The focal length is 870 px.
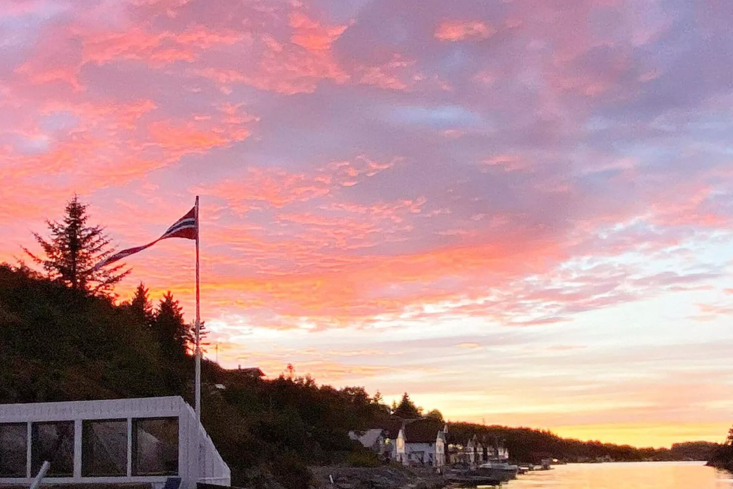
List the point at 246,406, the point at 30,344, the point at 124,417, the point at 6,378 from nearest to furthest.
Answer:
1. the point at 124,417
2. the point at 6,378
3. the point at 30,344
4. the point at 246,406

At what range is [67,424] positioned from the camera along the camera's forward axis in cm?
2525

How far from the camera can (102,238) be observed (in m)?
66.1

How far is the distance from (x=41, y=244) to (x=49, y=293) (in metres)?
8.84

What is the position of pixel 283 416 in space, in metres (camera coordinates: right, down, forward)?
(-7.51, 15.58, 78.78)

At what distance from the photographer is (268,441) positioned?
73.7 m

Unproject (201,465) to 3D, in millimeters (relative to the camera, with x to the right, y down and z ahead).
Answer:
(-4530, 6033, 23807)

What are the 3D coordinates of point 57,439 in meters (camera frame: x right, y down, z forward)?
(-9.06, 5.69, 25.41)

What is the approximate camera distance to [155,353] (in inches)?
2523

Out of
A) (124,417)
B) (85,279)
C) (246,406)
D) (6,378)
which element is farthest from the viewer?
(246,406)

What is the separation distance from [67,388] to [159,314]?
104ft

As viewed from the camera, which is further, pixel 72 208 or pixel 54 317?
pixel 72 208

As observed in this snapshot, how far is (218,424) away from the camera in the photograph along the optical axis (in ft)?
193

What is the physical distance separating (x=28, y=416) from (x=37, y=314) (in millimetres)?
30780

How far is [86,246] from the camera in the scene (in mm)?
64747

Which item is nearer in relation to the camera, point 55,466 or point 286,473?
point 55,466

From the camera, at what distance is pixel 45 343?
52934mm

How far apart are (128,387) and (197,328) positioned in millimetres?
32687

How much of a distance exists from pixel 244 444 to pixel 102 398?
16.8 m

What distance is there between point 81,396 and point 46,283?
50.6 ft

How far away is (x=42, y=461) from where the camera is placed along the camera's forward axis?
25.5m

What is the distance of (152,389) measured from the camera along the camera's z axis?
55.1 m

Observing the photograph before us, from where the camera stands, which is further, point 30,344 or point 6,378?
point 30,344
